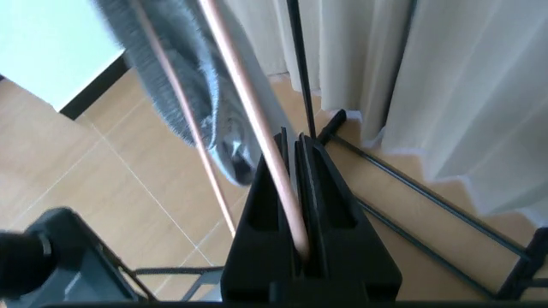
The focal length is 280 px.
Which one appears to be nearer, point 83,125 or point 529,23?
point 529,23

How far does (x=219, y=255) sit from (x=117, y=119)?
933 mm

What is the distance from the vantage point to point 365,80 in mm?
846

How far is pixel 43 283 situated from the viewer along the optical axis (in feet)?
1.27

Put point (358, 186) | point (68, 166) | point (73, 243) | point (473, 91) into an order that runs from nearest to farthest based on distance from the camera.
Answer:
1. point (73, 243)
2. point (473, 91)
3. point (358, 186)
4. point (68, 166)

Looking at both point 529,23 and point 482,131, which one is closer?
point 529,23

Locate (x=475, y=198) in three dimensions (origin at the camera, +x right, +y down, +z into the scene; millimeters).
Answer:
(671, 143, 917)

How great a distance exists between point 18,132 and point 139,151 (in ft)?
3.05

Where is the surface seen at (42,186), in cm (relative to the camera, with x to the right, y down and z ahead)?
(-122.6, 16.6, 147.2)

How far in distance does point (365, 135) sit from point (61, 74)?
159.5cm

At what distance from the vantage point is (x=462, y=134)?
82.5 cm

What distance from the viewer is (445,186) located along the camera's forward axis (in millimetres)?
952

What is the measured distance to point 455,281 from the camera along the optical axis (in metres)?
0.86

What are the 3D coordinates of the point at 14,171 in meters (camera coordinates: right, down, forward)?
(-1.457, 0.094, 1.563)

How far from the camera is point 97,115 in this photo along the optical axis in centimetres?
153.1

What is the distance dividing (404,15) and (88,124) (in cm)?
159.9

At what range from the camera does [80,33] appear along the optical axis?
1.48 meters

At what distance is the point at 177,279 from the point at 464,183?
110.2 cm

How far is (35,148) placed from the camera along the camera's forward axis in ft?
5.19

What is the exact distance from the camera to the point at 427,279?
87.8 cm

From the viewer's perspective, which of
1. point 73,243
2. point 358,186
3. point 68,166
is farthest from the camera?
point 68,166

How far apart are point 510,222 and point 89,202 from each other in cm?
171.3

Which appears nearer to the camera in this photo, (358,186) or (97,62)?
(358,186)
